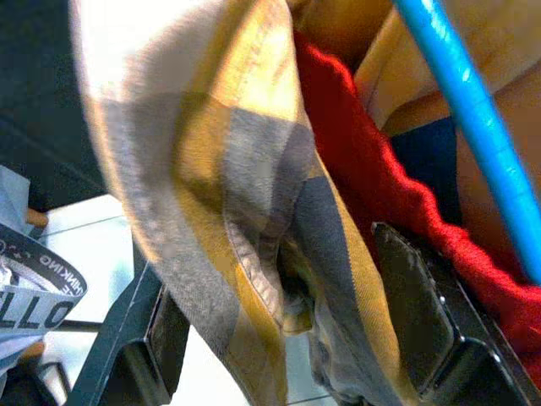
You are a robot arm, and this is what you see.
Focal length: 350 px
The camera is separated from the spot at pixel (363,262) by 8.8 centimeters.
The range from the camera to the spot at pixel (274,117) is 7.1 centimeters.
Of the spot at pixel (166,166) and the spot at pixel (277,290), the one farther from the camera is the spot at pixel (277,290).
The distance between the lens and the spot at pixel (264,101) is 6.9 centimeters.
